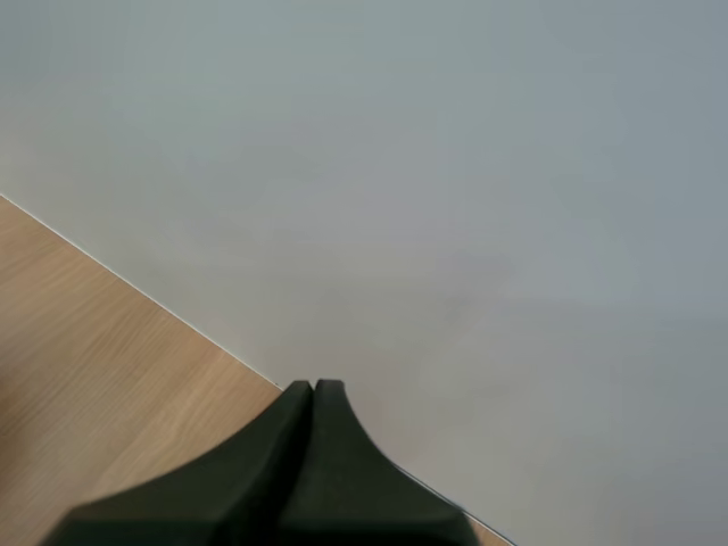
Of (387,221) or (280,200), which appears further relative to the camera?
(280,200)

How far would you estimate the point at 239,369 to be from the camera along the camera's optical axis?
415mm

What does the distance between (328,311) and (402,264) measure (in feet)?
0.268

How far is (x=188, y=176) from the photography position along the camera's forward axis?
0.254m

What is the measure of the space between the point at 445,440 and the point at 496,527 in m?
0.132

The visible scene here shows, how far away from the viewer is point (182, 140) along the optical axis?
23.3 centimetres

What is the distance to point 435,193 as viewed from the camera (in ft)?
0.582

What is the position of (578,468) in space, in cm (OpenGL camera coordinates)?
(12.6, -11.4, -26.0)

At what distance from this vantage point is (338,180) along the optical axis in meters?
0.198

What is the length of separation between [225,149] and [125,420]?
0.266 m

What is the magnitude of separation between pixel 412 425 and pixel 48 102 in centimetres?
32.9

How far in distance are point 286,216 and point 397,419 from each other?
0.609 feet

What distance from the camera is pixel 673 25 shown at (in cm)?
11.1

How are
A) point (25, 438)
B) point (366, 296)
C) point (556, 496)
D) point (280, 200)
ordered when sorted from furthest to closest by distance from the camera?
point (25, 438), point (556, 496), point (366, 296), point (280, 200)

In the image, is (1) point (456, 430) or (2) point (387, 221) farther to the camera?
(1) point (456, 430)

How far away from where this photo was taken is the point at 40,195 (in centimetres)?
39.2

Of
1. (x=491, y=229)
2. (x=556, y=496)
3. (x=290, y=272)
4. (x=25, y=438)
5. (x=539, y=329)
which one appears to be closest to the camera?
(x=491, y=229)

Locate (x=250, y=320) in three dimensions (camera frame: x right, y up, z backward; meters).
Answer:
(-0.091, -0.034, -0.348)

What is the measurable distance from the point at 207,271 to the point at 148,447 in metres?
0.159

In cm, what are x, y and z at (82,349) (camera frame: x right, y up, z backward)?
(-25.2, -6.4, -38.7)

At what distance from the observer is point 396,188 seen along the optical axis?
0.607 feet

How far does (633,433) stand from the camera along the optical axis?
216mm

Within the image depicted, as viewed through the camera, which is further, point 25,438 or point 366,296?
point 25,438
